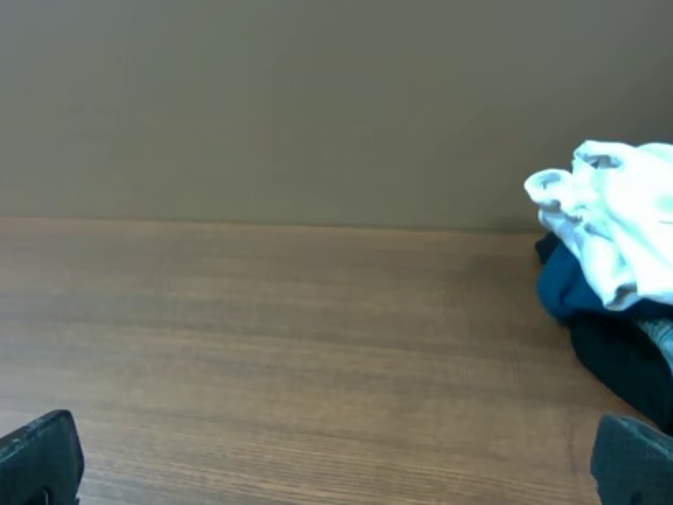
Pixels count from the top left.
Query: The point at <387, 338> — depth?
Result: 44 centimeters
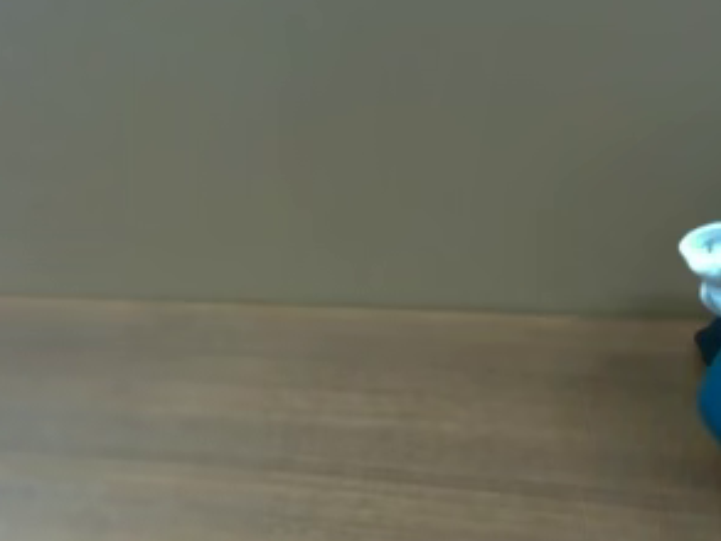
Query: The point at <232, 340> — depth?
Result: 61 centimeters
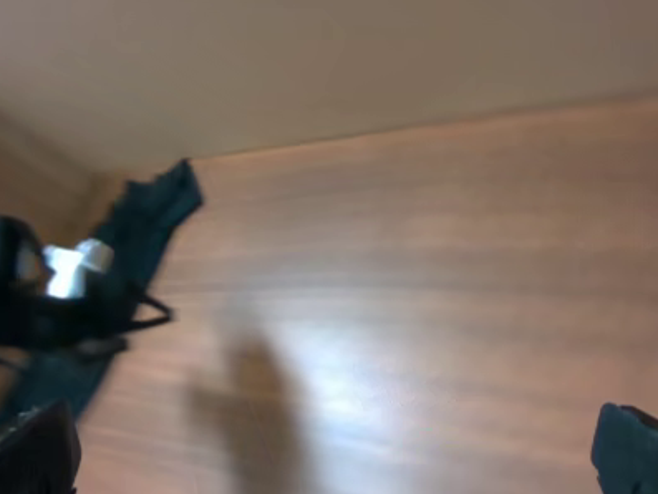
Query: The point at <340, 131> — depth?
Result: 76 centimeters
